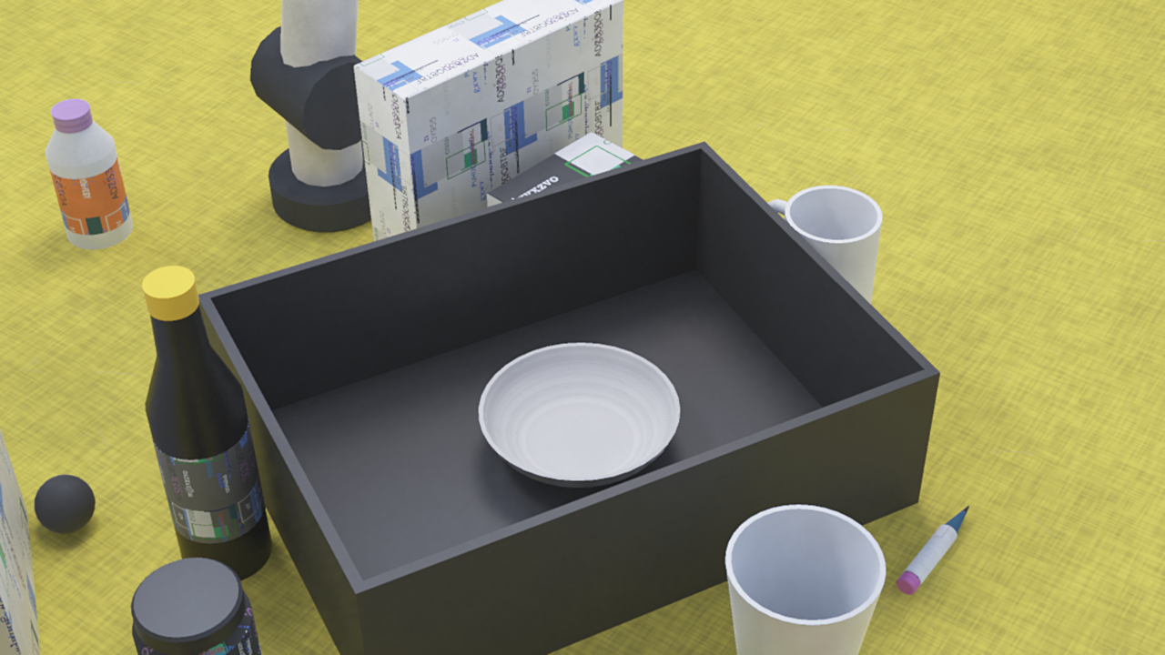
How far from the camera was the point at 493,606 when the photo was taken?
99.9 centimetres

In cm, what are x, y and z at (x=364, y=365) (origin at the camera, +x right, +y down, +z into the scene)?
(-16.2, 2.8, 123.9)

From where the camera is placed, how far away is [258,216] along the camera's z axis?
1412mm

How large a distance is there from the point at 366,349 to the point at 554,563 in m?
0.30

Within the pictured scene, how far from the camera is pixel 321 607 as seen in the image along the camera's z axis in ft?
3.48

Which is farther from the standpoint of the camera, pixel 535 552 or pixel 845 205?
pixel 845 205

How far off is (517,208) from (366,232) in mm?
218

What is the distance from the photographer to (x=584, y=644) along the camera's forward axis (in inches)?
41.65

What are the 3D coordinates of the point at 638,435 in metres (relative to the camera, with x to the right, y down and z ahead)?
(0.040, 0.077, 1.190)

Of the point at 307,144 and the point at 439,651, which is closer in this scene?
the point at 439,651

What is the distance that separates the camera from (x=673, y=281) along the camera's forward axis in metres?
1.33

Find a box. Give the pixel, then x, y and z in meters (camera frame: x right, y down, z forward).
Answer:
(485, 105), at (-0.075, -0.172, 1.291)

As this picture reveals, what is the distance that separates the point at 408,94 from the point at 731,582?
18.64 inches

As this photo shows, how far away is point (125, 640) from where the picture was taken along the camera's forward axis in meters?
1.06

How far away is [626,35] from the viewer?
5.360 feet

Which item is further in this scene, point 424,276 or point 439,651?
point 424,276

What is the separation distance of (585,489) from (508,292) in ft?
0.60

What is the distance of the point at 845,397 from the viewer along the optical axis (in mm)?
1182
